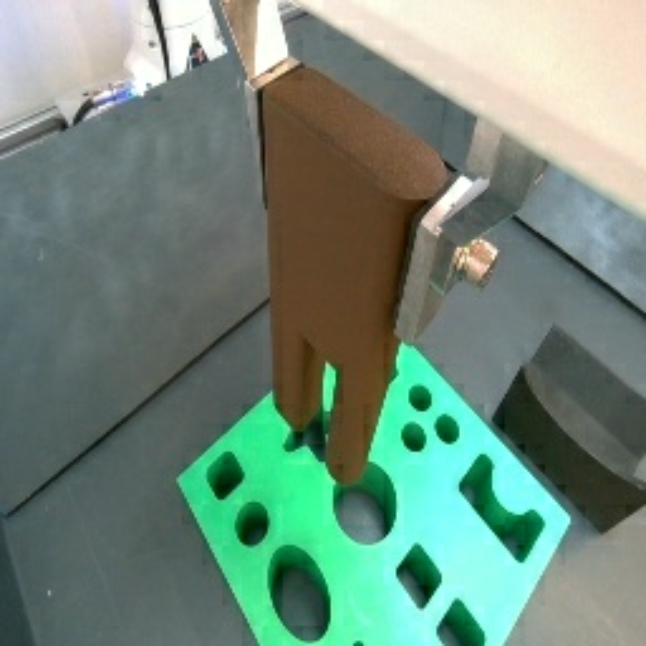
> Compute the depth of the point located at (586, 420) in camera coordinates. Give it in cm. Answer in JSON.
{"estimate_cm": 36.2}
> closer to camera: the surface at (639, 185) or the surface at (41, 435)? Answer in JSON.
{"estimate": "surface at (639, 185)"}
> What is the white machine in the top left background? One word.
Robot
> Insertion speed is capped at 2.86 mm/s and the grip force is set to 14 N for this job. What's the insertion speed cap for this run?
The insertion speed is capped at 2.86 mm/s.
> What's the depth of the surface at (147, 488) in this frame in cm? Answer in JSON.
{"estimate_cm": 38.5}
> distance from camera to the green board located at (233, 470) in cm? Answer in JSON.
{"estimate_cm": 36.6}
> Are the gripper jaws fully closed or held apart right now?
The jaws are held apart.
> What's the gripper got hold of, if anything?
It's holding a brown piece with prongs at its lower end.
